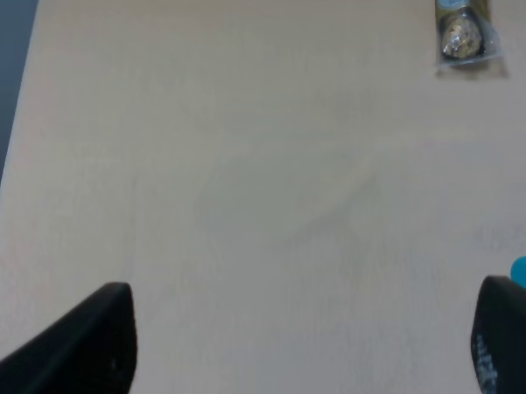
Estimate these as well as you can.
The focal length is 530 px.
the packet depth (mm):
458
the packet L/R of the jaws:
right
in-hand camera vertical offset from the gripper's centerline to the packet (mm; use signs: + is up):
14
